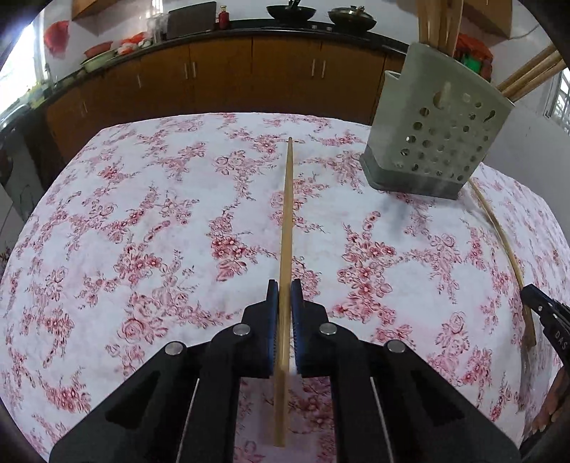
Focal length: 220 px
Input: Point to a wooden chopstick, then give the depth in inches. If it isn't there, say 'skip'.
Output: (287, 221), 6.0 inches
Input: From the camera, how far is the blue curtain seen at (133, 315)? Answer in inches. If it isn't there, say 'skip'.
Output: skip
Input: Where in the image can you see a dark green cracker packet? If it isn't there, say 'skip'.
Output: skip
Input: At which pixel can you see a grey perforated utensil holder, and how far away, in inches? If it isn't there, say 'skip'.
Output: (433, 141), 5.9 inches
